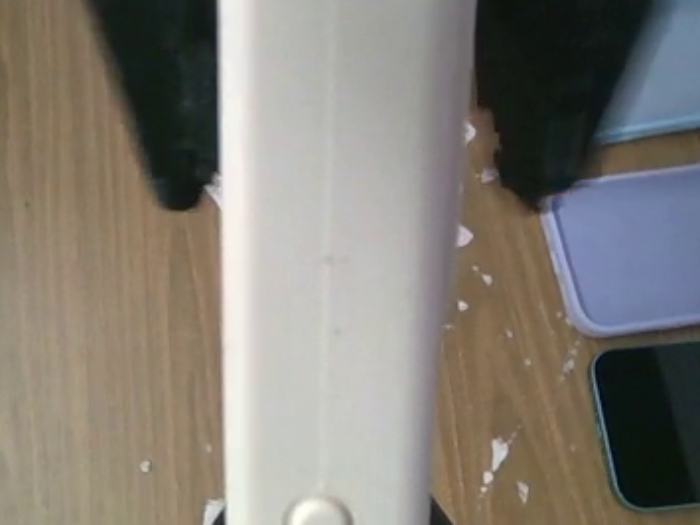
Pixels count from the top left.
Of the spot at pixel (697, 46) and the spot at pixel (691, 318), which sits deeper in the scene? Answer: the spot at pixel (697, 46)
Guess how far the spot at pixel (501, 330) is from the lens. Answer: around 0.357 m
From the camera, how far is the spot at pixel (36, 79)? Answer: around 0.392 m
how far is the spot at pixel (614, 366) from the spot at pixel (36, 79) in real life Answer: around 0.316 m
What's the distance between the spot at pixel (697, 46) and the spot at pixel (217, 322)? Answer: around 0.286 m
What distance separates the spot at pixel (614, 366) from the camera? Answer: around 0.348 m
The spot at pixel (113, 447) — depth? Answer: around 0.333 m
